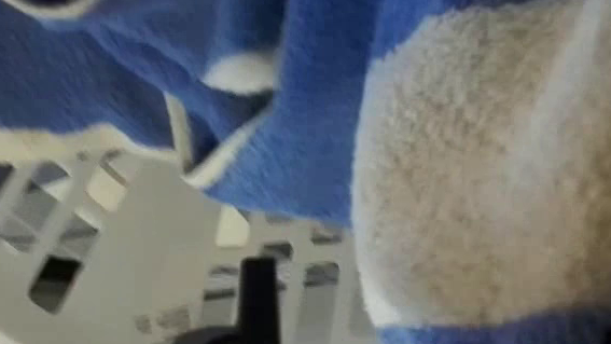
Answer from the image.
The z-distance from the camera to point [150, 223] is 51.1cm.
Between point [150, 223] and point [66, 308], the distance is 8.0cm.
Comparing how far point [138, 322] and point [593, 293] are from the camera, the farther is point [138, 322].
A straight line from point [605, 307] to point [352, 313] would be 30.9cm long.
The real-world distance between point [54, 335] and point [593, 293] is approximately 38.0cm.
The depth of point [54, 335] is 44.6cm.
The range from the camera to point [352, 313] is 42.9cm.
